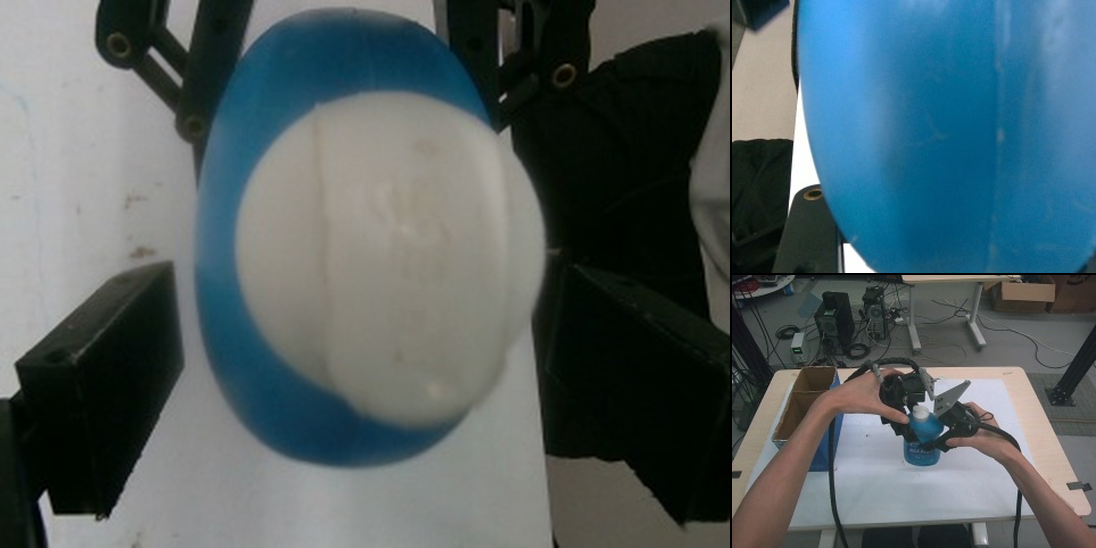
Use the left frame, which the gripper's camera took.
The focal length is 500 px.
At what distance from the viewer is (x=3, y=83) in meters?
0.286

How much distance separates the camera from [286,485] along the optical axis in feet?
0.986

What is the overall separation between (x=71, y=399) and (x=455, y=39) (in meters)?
0.102

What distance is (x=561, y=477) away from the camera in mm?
1073

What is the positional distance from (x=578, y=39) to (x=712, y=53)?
45.1 centimetres

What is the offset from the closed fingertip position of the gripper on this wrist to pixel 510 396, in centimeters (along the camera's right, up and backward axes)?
(9.2, -6.9, -20.8)

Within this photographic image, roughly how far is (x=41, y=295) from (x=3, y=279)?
2.6cm

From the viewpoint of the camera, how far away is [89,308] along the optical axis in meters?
0.078

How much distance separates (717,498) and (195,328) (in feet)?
0.881

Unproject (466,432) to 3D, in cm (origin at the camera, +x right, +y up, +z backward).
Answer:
(6.3, -9.9, -31.7)

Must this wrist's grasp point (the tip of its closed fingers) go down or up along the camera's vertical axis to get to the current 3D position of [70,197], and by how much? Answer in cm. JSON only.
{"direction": "up", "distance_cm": 5.5}

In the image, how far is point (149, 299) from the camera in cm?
8.8

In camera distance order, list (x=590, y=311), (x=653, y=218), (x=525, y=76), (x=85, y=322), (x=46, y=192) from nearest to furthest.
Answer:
1. (x=85, y=322)
2. (x=590, y=311)
3. (x=525, y=76)
4. (x=46, y=192)
5. (x=653, y=218)

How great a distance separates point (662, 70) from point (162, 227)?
443 millimetres

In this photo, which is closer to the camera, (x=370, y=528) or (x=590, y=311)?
(x=590, y=311)

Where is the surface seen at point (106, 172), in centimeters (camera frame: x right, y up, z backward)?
(-16.1, 6.3, -29.3)

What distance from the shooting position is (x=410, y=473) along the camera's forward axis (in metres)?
0.311

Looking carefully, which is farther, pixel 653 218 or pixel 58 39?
pixel 653 218

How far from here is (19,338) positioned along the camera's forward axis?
282mm

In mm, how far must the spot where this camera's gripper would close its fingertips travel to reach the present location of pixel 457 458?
236

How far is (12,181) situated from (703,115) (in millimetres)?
532

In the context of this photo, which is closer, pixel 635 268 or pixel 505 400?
pixel 505 400

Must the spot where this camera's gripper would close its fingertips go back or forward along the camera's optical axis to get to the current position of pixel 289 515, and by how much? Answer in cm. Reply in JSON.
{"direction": "forward", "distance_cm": 18.6}

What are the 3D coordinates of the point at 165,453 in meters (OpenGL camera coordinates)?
(-0.122, -0.109, -0.291)

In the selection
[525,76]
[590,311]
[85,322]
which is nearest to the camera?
[85,322]

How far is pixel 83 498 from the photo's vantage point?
6.9cm

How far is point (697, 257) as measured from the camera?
1.420 ft
